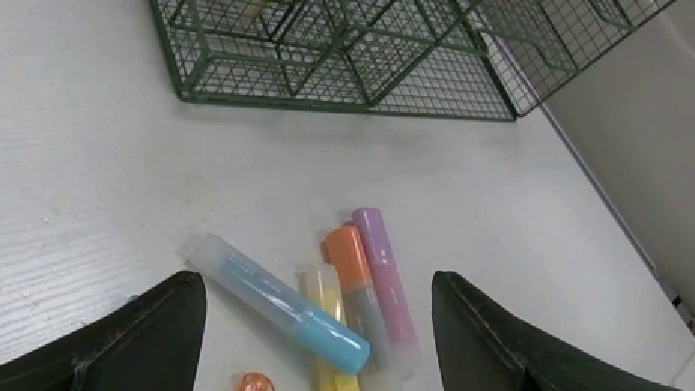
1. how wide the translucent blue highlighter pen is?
0.022 m
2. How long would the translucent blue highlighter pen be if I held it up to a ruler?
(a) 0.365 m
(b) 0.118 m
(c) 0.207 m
b
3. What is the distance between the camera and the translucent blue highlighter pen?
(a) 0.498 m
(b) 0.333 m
b
